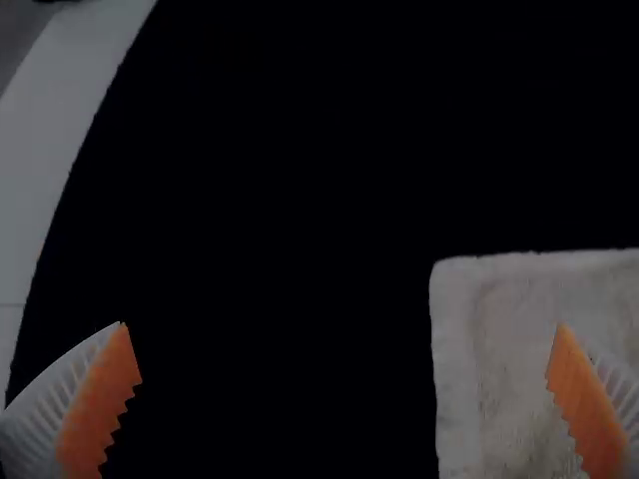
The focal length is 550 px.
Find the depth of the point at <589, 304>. 22.9 centimeters
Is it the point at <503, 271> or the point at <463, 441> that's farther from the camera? the point at <503, 271>
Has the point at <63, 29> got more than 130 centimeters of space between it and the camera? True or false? false
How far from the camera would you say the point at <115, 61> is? 45.8 centimeters
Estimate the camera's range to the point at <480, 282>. 24.8 centimeters
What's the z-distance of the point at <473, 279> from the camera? 25.0 centimeters
